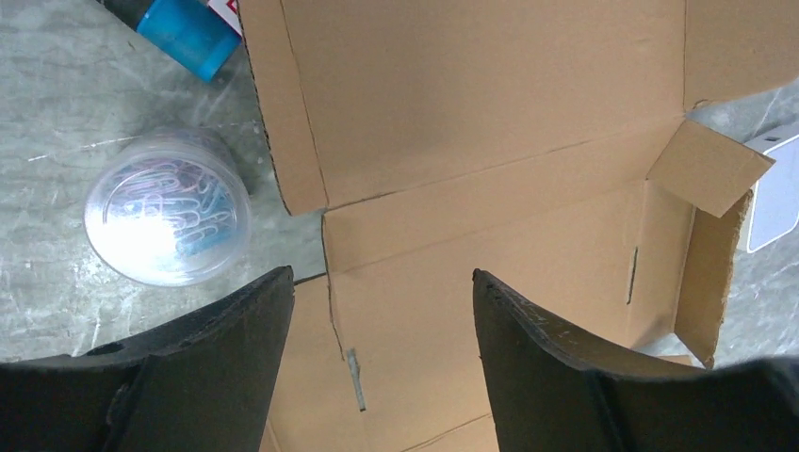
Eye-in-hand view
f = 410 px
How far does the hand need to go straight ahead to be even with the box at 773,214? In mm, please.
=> About 165 millimeters
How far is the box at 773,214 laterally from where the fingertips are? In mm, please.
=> 346 millimeters right
